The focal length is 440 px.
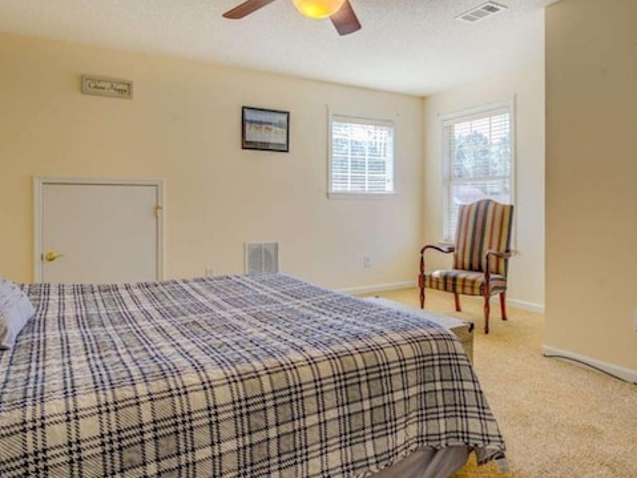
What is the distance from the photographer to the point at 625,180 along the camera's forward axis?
2.66 meters

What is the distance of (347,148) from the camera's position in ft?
16.0

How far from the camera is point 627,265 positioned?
8.84 feet

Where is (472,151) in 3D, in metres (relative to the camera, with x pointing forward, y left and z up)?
(4.86, -1.66, 0.96)

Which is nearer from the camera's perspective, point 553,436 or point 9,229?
point 553,436

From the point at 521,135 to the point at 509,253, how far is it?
1298 mm

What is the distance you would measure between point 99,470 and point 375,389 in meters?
0.76

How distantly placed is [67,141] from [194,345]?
9.40ft

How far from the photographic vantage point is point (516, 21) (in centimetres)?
318

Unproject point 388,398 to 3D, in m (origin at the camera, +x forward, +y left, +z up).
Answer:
(1.36, -0.21, -0.48)

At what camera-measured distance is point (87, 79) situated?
11.3ft

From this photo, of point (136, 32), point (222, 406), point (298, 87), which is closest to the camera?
point (222, 406)

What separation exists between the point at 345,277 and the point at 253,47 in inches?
100

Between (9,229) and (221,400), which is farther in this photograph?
(9,229)

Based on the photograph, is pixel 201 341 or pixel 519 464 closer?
pixel 201 341

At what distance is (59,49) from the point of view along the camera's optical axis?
3336mm

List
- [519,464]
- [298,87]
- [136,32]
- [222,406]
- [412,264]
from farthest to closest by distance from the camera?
[412,264], [298,87], [136,32], [519,464], [222,406]

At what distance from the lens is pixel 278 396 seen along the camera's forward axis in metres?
1.16

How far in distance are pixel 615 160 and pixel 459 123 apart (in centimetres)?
242

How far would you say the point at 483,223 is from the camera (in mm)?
4117

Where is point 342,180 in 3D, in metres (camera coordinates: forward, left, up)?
(4.87, -0.26, 0.65)

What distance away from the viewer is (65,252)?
3429mm

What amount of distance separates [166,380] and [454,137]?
4.68 m
